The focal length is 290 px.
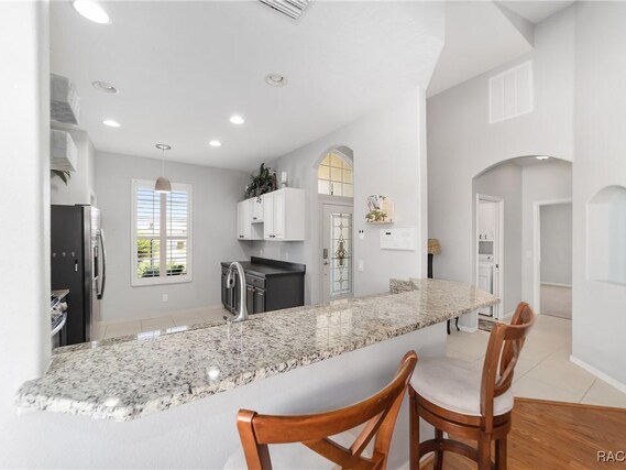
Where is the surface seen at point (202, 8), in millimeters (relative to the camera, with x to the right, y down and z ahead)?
(-621, -1291, 1665)

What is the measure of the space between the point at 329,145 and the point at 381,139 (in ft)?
3.27

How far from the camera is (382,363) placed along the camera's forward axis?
1406mm

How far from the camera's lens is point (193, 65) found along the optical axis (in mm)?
2214

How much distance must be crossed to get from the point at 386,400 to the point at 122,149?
17.3 ft

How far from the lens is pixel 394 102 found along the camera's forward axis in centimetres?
270

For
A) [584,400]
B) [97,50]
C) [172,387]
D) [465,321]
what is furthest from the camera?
[465,321]

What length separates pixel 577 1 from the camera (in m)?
3.04

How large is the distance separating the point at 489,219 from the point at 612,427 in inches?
134

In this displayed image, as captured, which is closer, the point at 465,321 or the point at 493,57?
the point at 493,57

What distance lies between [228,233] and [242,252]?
0.49 meters

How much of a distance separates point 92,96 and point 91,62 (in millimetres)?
693

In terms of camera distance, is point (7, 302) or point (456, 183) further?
point (456, 183)

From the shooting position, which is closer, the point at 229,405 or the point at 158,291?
the point at 229,405

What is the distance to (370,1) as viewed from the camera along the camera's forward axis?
1.58 meters

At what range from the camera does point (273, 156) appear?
4926 mm

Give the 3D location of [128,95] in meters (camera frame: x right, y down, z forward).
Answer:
(-1.68, -1.28, 2.71)

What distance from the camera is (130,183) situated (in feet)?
16.5

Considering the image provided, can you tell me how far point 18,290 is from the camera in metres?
0.77

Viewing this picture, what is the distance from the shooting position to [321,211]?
463 cm

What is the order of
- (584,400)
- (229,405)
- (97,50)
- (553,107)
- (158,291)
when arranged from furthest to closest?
(158,291) → (553,107) → (584,400) → (97,50) → (229,405)

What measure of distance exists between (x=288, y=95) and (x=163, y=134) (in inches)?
82.6

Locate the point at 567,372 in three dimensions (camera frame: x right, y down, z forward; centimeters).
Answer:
(271, 146, 291)
